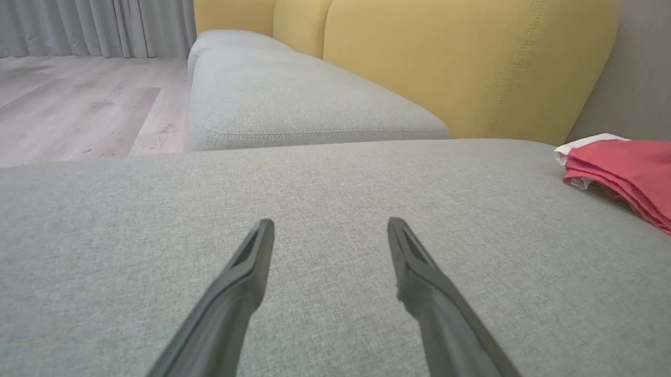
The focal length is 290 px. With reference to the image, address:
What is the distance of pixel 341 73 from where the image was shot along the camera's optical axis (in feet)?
3.138

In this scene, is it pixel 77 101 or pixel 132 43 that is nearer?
pixel 77 101

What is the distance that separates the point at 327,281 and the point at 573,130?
2.921ft

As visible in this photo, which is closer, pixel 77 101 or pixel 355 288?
pixel 355 288

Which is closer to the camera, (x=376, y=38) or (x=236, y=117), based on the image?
(x=236, y=117)

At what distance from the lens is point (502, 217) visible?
0.771 feet

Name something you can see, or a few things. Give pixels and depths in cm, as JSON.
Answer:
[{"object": "garment", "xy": [644, 174], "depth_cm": 27.8}, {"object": "yellow backrest", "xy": [451, 52], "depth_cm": 71.6}]

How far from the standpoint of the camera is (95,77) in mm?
2013

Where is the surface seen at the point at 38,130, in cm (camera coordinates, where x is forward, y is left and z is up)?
(116.8, 128.9, 25.4)

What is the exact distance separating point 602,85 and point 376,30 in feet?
2.221

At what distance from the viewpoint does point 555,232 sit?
227mm

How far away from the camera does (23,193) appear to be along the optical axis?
19.8 cm

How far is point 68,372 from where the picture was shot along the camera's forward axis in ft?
0.327

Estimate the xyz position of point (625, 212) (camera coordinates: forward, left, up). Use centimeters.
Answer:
(28.3, -29.6, -2.5)

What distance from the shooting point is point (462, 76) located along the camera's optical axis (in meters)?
0.689

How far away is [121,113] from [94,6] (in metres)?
2.053

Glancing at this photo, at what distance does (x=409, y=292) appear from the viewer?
79mm

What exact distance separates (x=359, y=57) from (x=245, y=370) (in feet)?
3.921
